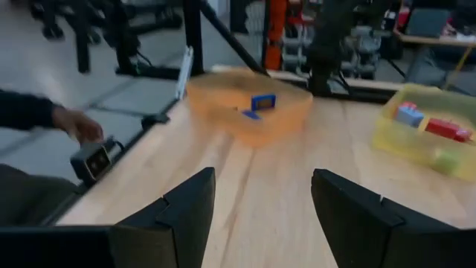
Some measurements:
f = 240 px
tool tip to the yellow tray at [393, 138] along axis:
12.8 inches
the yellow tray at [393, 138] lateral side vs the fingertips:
right
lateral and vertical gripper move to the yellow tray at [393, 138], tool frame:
right by 11.1 inches, then down by 4.3 inches
